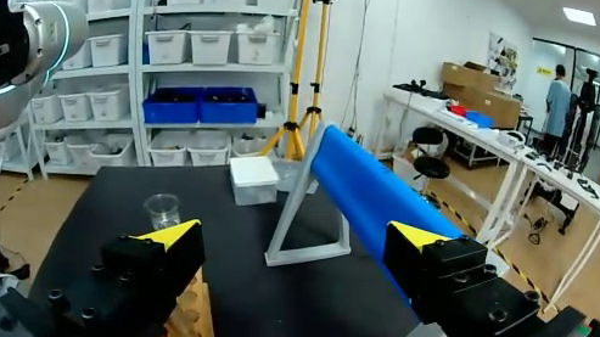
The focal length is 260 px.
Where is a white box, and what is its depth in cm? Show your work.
Pixel: (254, 175)
Edges: (231, 181), (278, 181)
Span in the image = 278 - 231 = 47 px
Physical span: about 10.7 cm
Distance from the camera = focal length * physical span / span in the image = 260 * 10.7 / 47 = 59.2 cm
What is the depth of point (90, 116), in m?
1.596
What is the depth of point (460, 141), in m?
2.768
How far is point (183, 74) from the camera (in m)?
2.125
